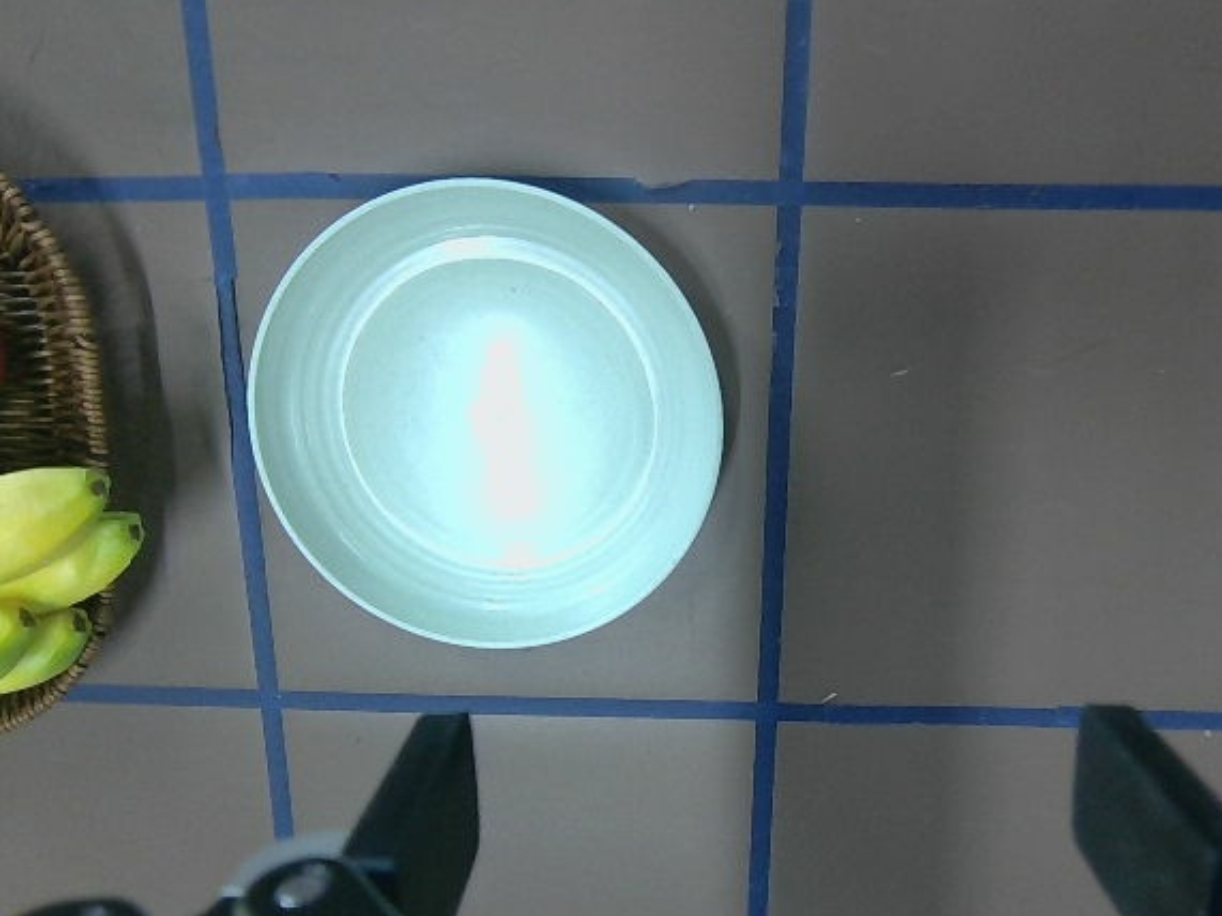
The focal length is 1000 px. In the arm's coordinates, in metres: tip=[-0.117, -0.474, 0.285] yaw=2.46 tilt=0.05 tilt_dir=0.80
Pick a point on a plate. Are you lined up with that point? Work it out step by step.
Plate: pixel (486, 409)
Spot straight below the gripper: (745, 407)
Error right in the image ≈ -0.112 m
Error up in the image ≈ 0.002 m
Image right, in the arm's axes = (cos(yaw), sin(yaw)) = (cos(2.46), sin(2.46)) = (-0.777, 0.630)
Image up, in the arm's axes = (-sin(yaw), cos(yaw)) = (-0.630, -0.777)
Move = error right × image right + error up × image up = -0.112 × (-0.777, 0.630) + 0.002 × (-0.630, -0.777) = (0.086, -0.072) m
Target = tip + move = (-0.117, -0.474) + (0.086, -0.072) = (-0.031, -0.546) m
Length of the move = √(0.086² + (-0.072)²) = 0.112 m
Lined up (within 0.02 m)? 0.112 ≥ 0.02, so no
